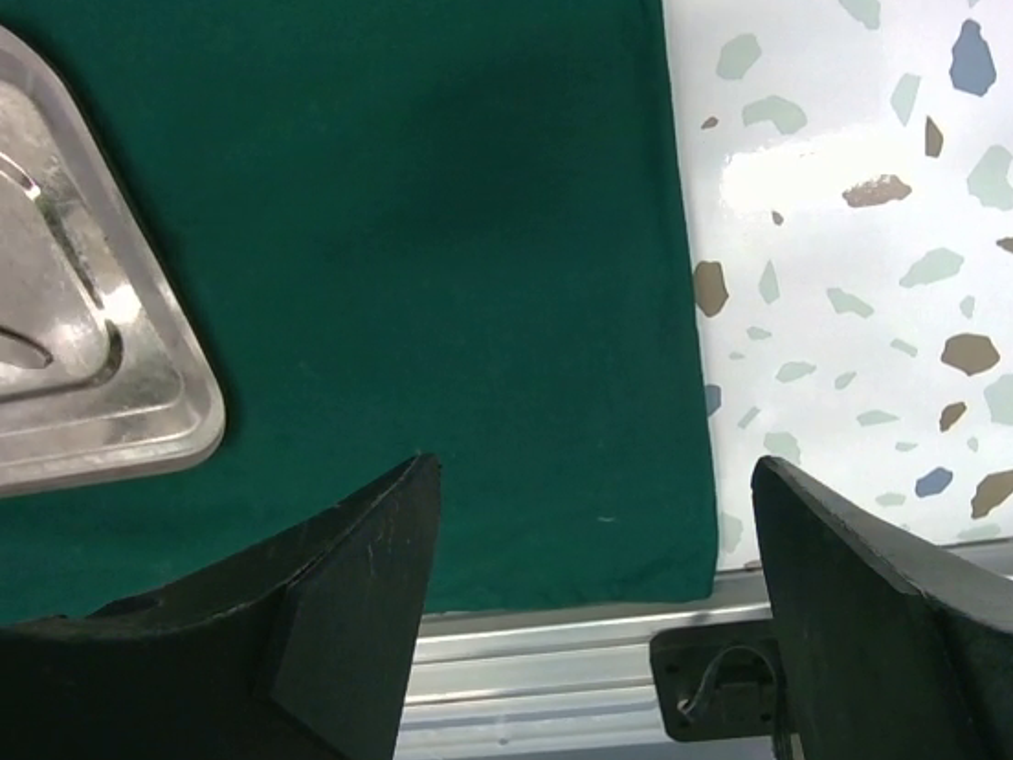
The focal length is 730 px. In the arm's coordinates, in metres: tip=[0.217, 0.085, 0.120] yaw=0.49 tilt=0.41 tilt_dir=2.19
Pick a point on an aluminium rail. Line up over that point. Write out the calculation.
Aluminium rail: pixel (533, 670)
Where the gripper would land: (616, 293)
Gap right in the image: about -0.039 m
Gap up in the image: about -0.197 m
Image right, in the arm's axes = (cos(yaw), sin(yaw)) = (cos(0.49), sin(0.49)) = (0.882, 0.471)
Image up, in the arm's axes = (-sin(yaw), cos(yaw)) = (-0.471, 0.882)
Move = gap right * image right + gap up * image up = -0.039 * (0.882, 0.471) + (-0.197) * (-0.471, 0.882) = (0.058, -0.192) m
Goal = tip + move = (0.217, 0.085) + (0.058, -0.192) = (0.275, -0.107) m
Length of the move = sqrt(0.058^2 + (-0.192)^2) = 0.201 m
Lined up before moving (within 0.02 m)? 0.201 >= 0.02, so no
